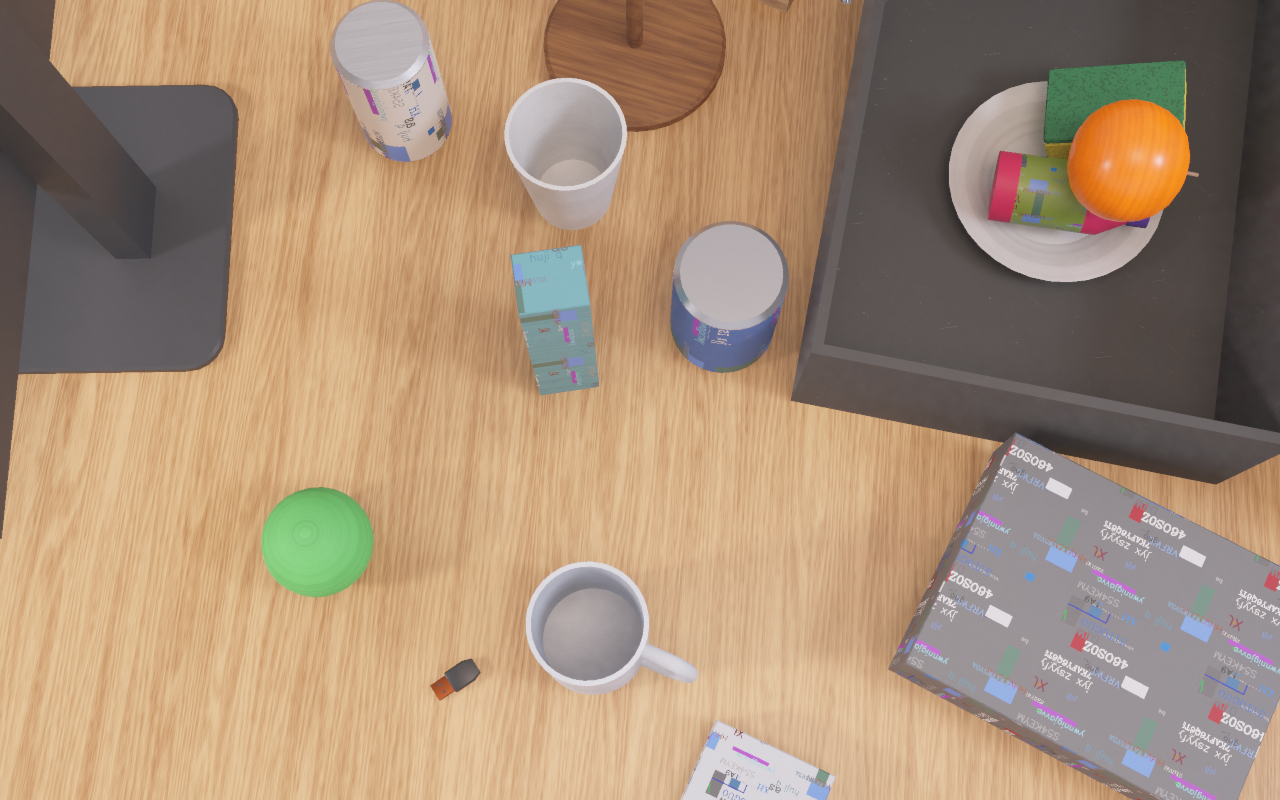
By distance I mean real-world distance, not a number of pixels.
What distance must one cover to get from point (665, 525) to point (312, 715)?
10.56 inches

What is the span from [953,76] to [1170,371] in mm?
269

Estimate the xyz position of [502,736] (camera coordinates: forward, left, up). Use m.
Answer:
(0.926, 0.091, -0.223)

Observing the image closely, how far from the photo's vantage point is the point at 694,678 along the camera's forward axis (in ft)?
2.831

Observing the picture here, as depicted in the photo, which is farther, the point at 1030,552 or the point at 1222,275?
the point at 1222,275

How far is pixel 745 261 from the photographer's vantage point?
89.3cm

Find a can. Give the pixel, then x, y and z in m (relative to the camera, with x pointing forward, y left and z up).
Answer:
[727,295], at (0.887, -0.056, 0.067)

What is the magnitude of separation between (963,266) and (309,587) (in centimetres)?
50.8

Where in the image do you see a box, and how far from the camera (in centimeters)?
[556,318], 82.3 centimeters

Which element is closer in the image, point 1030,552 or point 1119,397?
point 1030,552

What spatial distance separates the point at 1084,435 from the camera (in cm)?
91.9

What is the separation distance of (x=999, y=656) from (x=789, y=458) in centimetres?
19.6

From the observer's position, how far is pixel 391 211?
102.0cm

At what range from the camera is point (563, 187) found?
91.5 cm

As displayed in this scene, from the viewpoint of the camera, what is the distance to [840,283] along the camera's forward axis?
3.289ft

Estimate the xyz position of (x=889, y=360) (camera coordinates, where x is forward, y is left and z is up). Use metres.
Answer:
(0.866, -0.155, 0.025)

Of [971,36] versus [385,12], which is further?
[971,36]

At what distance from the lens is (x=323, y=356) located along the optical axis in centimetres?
99.2

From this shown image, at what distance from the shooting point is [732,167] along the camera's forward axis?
1028mm
